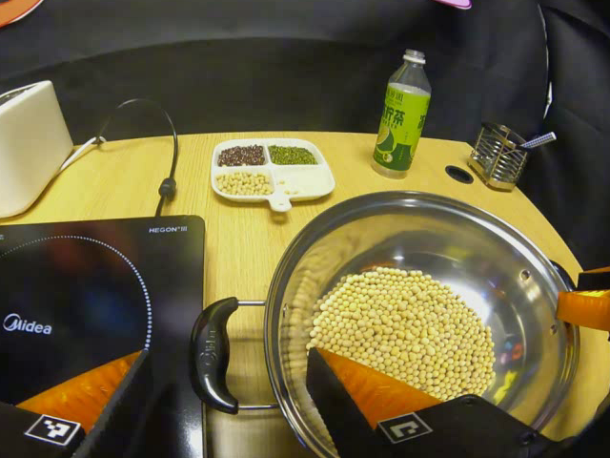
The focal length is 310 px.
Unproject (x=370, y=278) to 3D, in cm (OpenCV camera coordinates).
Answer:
(5.6, 4.6, 25.2)

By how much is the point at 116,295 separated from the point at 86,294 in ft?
0.08

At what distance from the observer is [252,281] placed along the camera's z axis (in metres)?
0.26

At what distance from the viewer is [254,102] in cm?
52.2

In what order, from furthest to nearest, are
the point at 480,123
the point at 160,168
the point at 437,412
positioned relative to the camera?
the point at 480,123
the point at 160,168
the point at 437,412

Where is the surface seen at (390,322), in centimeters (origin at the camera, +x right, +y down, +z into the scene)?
(7.0, 8.2, 22.4)

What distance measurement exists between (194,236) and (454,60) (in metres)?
0.68

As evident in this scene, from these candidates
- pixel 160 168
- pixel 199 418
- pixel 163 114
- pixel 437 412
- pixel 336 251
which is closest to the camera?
pixel 437 412

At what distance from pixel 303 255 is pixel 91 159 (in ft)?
1.35

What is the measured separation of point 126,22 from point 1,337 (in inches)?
21.86

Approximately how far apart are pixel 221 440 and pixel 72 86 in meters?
0.64

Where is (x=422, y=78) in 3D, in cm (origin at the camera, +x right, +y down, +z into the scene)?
(16.0, -20.7, 32.0)

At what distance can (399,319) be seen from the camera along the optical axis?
0.747 feet

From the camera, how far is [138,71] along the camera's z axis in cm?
41.2

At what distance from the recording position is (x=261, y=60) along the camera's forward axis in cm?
46.7

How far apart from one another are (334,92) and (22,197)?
56.9 centimetres

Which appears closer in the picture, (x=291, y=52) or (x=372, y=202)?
(x=372, y=202)

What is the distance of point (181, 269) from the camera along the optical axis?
0.674ft

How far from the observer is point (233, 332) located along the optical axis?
0.708 feet

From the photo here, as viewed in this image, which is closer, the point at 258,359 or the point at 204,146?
the point at 258,359

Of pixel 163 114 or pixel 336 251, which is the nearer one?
pixel 336 251

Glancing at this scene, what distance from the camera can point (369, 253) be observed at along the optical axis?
0.25 m

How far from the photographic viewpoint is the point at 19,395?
0.309 ft
